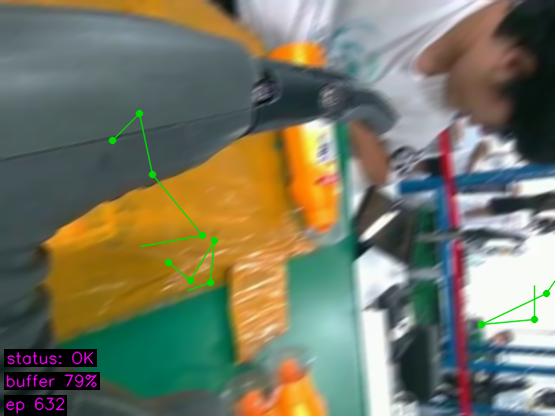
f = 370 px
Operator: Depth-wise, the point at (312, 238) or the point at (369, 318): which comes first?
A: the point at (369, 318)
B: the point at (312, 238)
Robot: B
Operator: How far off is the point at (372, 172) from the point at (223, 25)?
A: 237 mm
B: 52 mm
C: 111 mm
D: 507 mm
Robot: D
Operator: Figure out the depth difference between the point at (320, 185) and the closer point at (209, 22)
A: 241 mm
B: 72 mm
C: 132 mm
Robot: B
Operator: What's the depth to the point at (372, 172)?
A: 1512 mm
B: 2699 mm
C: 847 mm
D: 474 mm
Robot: C
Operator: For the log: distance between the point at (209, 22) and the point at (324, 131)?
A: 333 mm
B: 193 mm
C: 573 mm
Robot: B
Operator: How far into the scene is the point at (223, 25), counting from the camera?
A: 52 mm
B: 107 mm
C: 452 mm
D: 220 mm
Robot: C
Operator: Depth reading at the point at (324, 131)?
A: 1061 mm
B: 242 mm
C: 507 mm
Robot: C
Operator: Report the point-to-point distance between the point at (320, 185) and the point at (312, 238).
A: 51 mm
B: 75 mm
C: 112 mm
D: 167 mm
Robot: C
